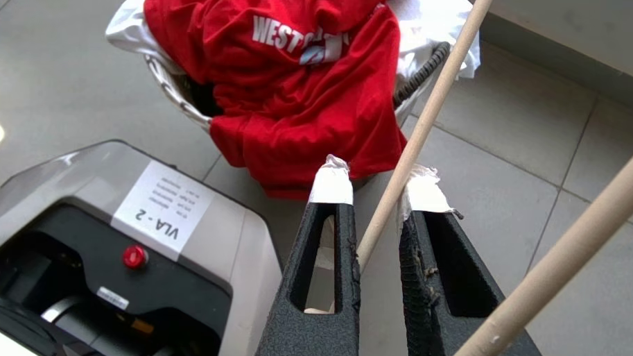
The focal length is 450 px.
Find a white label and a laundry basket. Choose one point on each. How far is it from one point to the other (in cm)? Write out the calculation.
White label: at (163, 207), depth ~ 56.5 cm
Laundry basket: at (181, 89), depth ~ 56.5 cm
Offset in the image plane ~ 15.0 cm
Depth offset = 56.5 - 56.5 = 0.0 cm
Distance = sqrt(offset in the image plane**2 + depth offset**2) = sqrt(15.0**2 + 0.0**2) = 15.0 cm
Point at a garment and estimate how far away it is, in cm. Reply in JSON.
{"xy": [270, 21], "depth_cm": 47.7}
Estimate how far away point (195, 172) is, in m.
0.846
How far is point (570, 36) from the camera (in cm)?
81.1
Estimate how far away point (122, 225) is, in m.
0.559
